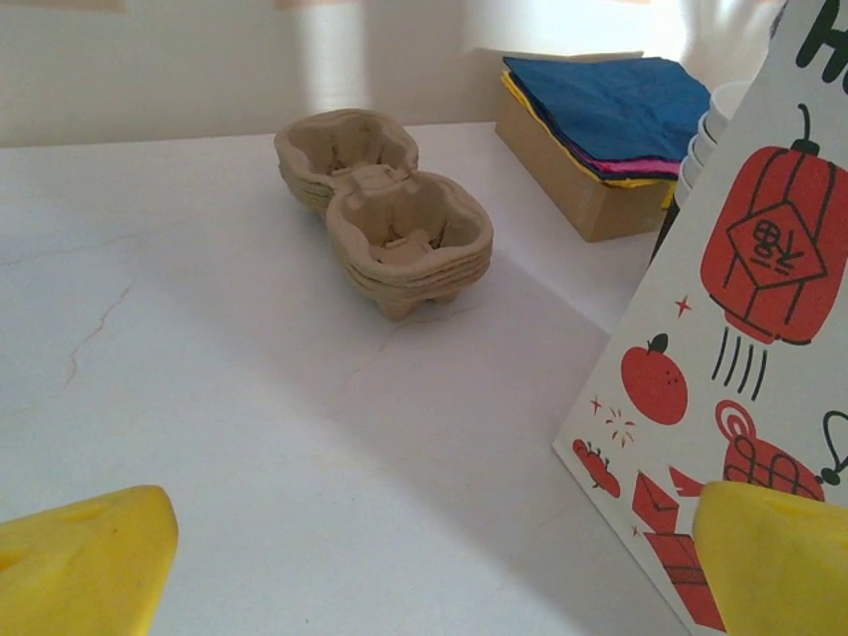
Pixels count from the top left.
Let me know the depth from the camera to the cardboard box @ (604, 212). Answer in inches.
About 17.3 in.
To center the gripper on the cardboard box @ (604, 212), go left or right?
Right.
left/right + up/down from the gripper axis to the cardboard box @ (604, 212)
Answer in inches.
Right by 5.8 in; down by 1.5 in.
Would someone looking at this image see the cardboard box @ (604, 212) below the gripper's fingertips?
No.
